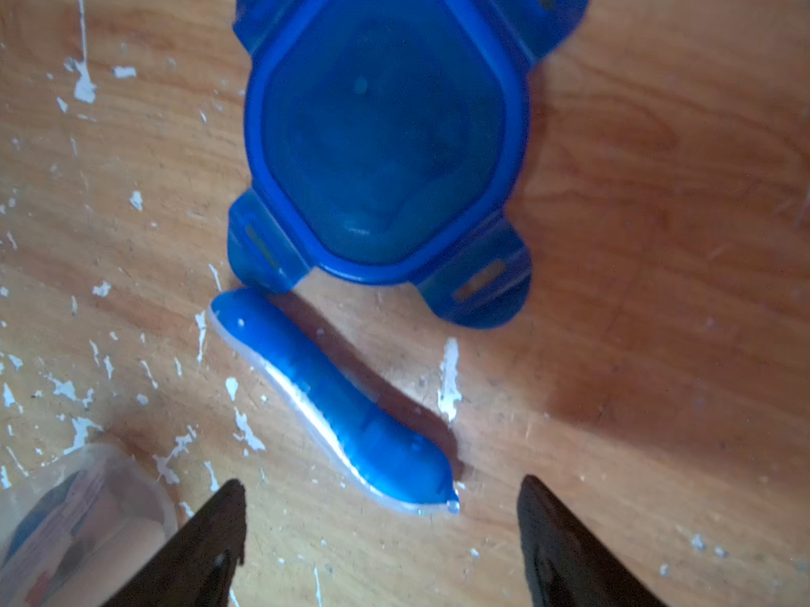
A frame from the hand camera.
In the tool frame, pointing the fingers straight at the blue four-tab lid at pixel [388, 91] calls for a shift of 0.1cm right and 9.3cm up.
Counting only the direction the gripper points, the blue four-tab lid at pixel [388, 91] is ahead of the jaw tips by 5.4cm.
